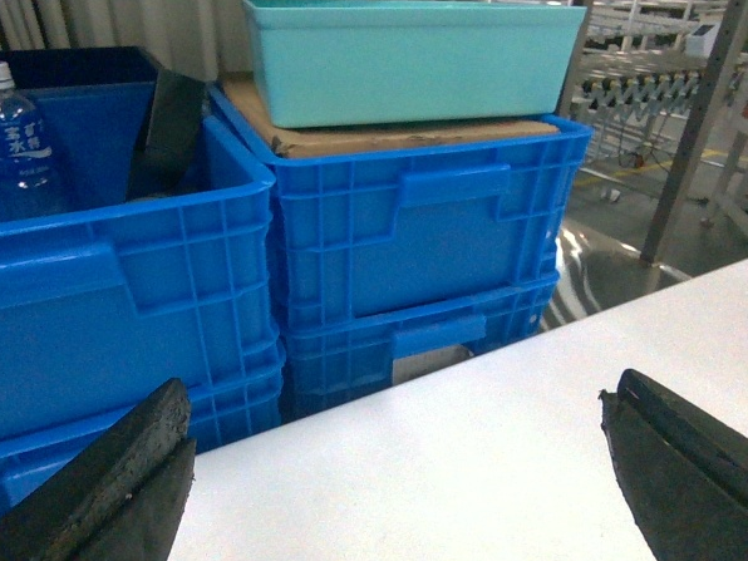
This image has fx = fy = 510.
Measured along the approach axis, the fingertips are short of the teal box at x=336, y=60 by 40.4 centimeters.
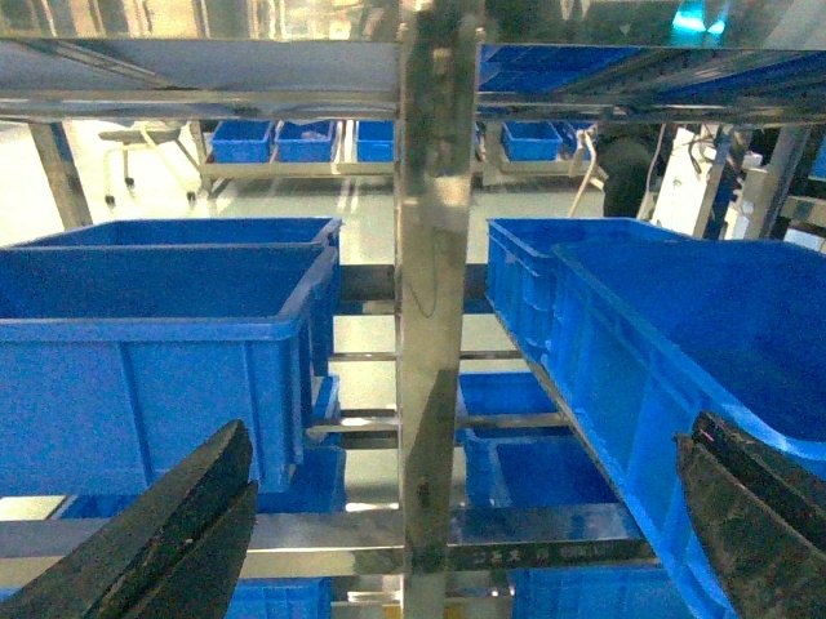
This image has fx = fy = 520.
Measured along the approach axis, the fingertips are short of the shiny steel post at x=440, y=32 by 20.5 centimeters.
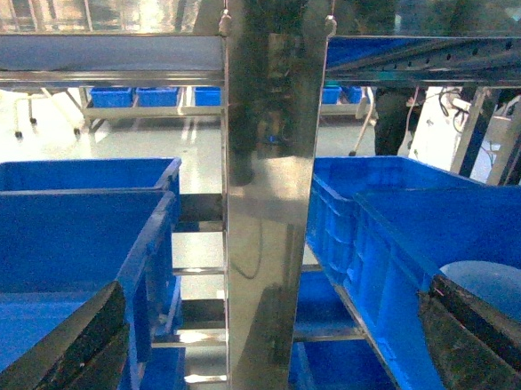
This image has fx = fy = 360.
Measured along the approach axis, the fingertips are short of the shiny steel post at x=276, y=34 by 6.8 centimeters.
